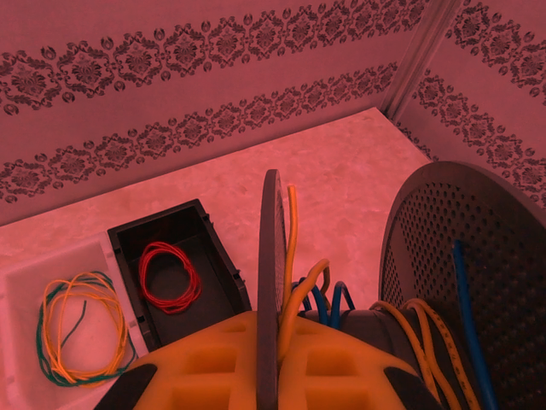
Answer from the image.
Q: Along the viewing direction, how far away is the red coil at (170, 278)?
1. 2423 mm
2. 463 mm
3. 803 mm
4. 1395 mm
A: 2
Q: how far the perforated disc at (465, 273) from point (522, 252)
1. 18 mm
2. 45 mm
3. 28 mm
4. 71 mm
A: 3
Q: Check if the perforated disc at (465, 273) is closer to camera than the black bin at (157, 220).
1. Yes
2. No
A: 1
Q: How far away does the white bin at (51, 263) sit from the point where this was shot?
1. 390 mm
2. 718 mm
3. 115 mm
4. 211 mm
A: 1
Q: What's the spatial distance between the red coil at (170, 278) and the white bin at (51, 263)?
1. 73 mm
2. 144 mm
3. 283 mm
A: 2
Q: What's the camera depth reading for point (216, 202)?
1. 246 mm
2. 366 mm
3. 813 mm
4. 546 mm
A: 4
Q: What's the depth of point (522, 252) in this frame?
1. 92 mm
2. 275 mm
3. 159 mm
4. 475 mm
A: 1
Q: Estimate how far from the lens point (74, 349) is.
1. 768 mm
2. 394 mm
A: 2
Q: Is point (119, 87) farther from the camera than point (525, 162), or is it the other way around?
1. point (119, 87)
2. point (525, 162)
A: 2
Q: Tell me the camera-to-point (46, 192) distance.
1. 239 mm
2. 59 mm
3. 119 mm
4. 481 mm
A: 4
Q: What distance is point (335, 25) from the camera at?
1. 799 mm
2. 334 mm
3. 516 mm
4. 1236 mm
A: 3
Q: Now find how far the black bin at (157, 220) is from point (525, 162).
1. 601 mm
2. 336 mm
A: 1
